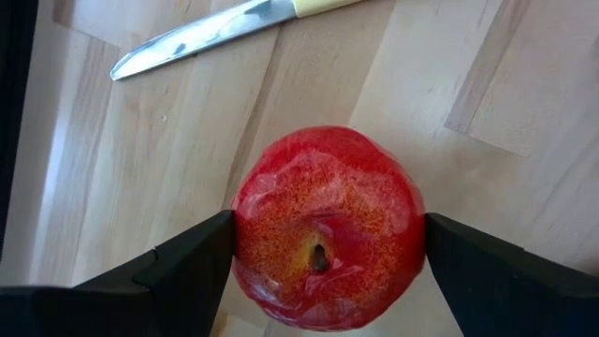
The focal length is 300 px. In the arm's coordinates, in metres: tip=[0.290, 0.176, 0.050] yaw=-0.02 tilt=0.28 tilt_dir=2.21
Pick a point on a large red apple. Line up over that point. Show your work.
Large red apple: pixel (329, 260)
Spot straight below the gripper: (330, 224)
Offset right in the picture ≈ 0.001 m
Offset up in the picture ≈ -0.004 m
Picture right, in the arm's axes = (cos(yaw), sin(yaw)) = (cos(-0.02), sin(-0.02)) = (1.000, -0.020)
Picture up, in the arm's axes = (-sin(yaw), cos(yaw)) = (0.020, 1.000)
Move = offset right * picture right + offset up * picture up = 0.001 * (1.000, -0.020) + (-0.004) * (0.020, 1.000) = (0.001, -0.004) m
New position = tip + move = (0.290, 0.176) + (0.001, -0.004) = (0.291, 0.172) m
Distance to move = sqrt(0.001^2 + (-0.004)^2) = 0.004 m
Lined up to begin with (within 0.02 m)? 0.004 < 0.02, so yes
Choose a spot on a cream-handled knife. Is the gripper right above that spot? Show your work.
Cream-handled knife: pixel (256, 14)
Spot straight below the gripper: (330, 224)
Offset right in the picture ≈ -0.037 m
Offset up in the picture ≈ 0.085 m
Picture right, in the arm's axes = (cos(yaw), sin(yaw)) = (cos(-0.02), sin(-0.02)) = (1.000, -0.020)
Picture up, in the arm's axes = (-sin(yaw), cos(yaw)) = (0.020, 1.000)
Move = offset right * picture right + offset up * picture up = -0.037 * (1.000, -0.020) + 0.085 * (0.020, 1.000) = (-0.035, 0.086) m
New position = tip + move = (0.290, 0.176) + (-0.035, 0.086) = (0.255, 0.262) m
Distance to move = sqrt((-0.035)^2 + 0.086^2) = 0.093 m
Lined up (within 0.02 m)? 0.093 >= 0.02, so no
